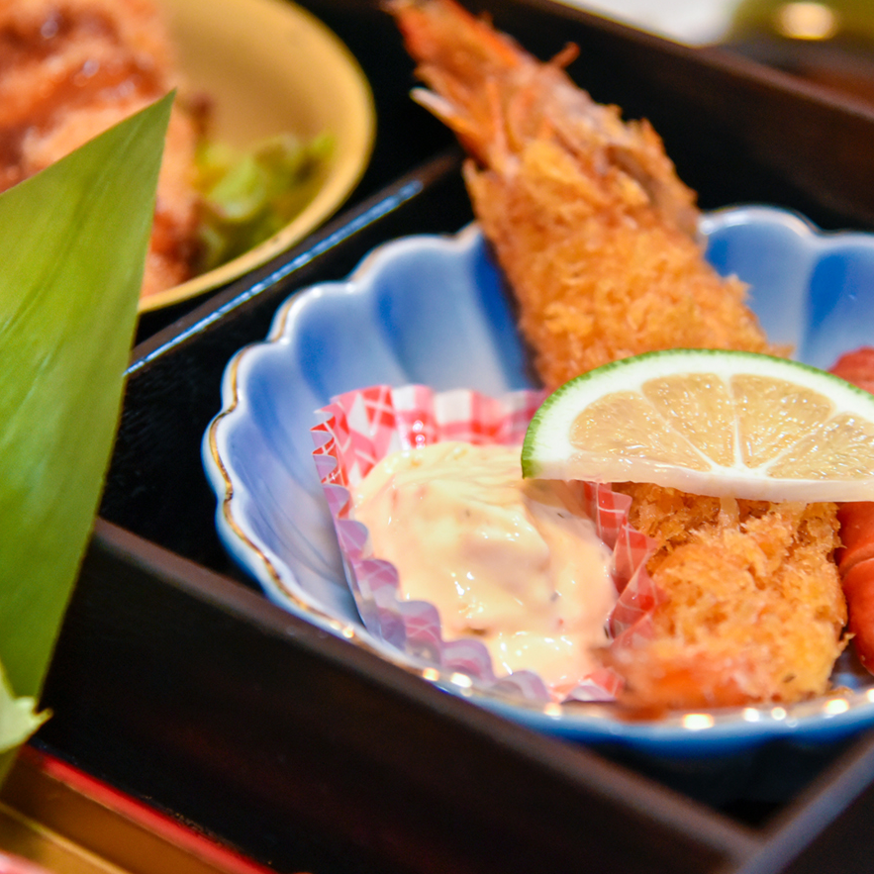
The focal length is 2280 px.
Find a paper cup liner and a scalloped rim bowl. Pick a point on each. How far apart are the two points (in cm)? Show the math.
Paper cup liner: at (381, 582), depth ≈ 24.6 cm
Scalloped rim bowl: at (797, 306), depth ≈ 29.2 cm
Offset across the image ≈ 5.9 cm
Depth offset = 29.2 - 24.6 = 4.6 cm
Distance = √(offset across the image² + depth offset²) = √(5.9² + 4.6²) = 7.5 cm
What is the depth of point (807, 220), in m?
0.296
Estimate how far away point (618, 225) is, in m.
0.288
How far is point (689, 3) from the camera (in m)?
0.390
